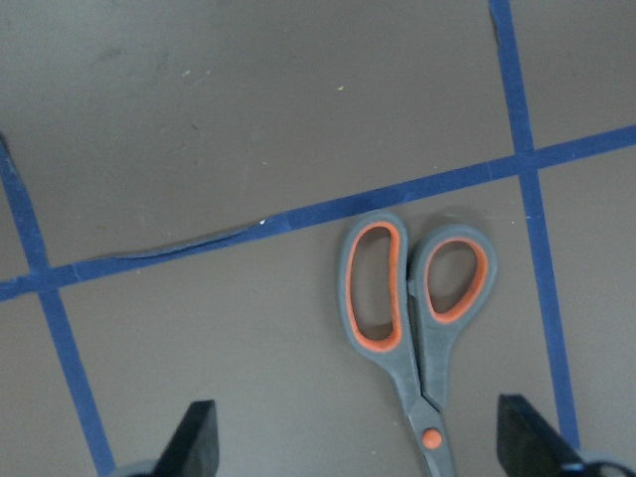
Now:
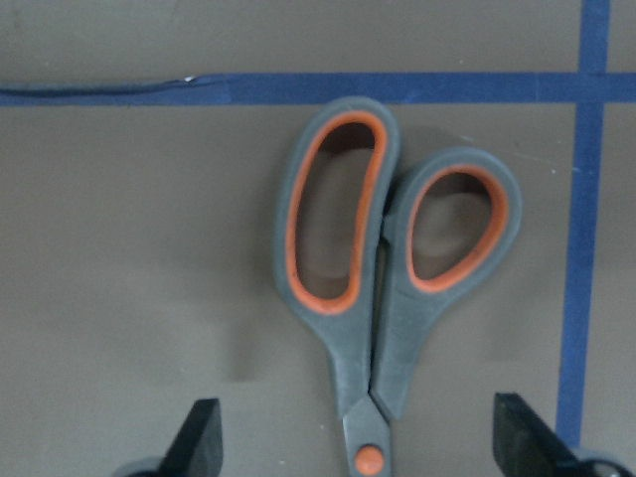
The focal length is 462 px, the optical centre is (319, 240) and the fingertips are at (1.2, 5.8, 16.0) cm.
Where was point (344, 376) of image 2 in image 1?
[403, 388]
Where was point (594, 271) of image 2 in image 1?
[556, 281]
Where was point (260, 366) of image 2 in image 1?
[345, 392]
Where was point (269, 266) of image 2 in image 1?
[340, 330]
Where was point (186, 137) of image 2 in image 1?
[267, 258]
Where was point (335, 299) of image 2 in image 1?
[386, 339]
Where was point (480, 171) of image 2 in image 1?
[463, 239]
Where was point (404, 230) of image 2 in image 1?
[422, 287]
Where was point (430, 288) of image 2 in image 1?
[447, 320]
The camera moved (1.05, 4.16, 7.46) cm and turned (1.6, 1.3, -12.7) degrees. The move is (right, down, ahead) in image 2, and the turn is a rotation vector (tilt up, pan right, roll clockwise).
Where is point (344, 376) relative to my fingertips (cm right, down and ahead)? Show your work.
Same point in image 1: (403, 388)
Lens distortion: small
With the camera's turn undone = (403, 388) rotated by (-1.6, -1.3, 12.7) degrees = (357, 416)
Disparity in y = 416 - 376 = 40 px
Pixels from centre = 416 - 240 = 176 px
Depth = (focal length * move down - pixels from centre * move ahead) / disparity = (462 * 4.16 - 176 * 7.46) / 40 = (1921.92 - 1312.96) / 40 = 608.96 / 40 = 15.2 cm
Right of the camera = (x - centre x) * depth / focal length = (344 - 319) * 15.2 / 462 = 0.8 cm
Down from the camera = (y - centre y) * depth / focal length = (376 - 240) * 15.2 / 462 = 4.5 cm
From the fingertips = (right, down, depth) - fingertips = (0.8, 4.5, 15.2) - (1.2, 5.8, 16.0) = (-0.4, -1.3, -0.8) cm
Would the fingertips close on that exact spot? maybe
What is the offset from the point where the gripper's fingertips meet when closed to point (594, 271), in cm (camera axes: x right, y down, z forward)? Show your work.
Same point in image 1: (556, 281)
Lens distortion: small
With the camera's turn undone = (556, 281) rotated by (-1.6, -1.3, 12.7) degrees = (528, 343)
Disparity in y = 343 - 271 = 72 px
Pixels from centre = 343 - 240 = 103 px
Depth = (focal length * move down - pixels from centre * move ahead) / disparity = (462 * 4.16 - 103 * 7.46) / 72 = (1921.92 - 768.38) / 72 = 1153.54 / 72 = 16.0 cm
Right of the camera = (x - centre x) * depth / focal length = (594 - 319) * 16.0 / 462 = 9.5 cm
Down from the camera = (y - centre y) * depth / focal length = (271 - 240) * 16.0 / 462 = 1.1 cm
From the fingertips = (right, down, depth) - fingertips = (9.5, 1.1, 16.0) - (1.2, 5.8, 16.0) = (8.3, -4.7, 0.0) cm
Would the fingertips close on that exact spot? no
